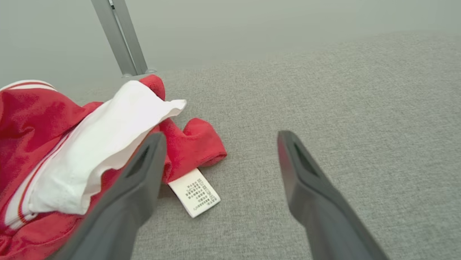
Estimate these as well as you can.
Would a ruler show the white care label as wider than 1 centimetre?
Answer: Yes.
